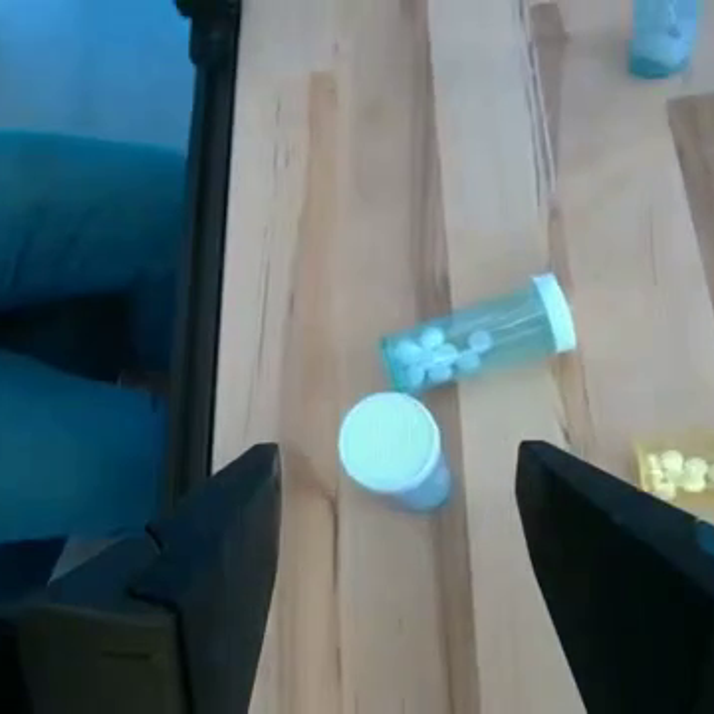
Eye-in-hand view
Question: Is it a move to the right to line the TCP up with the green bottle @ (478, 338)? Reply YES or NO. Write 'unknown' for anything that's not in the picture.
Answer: YES

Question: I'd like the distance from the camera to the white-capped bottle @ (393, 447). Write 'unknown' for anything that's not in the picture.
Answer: The camera is 16.8 centimeters from the white-capped bottle @ (393, 447).

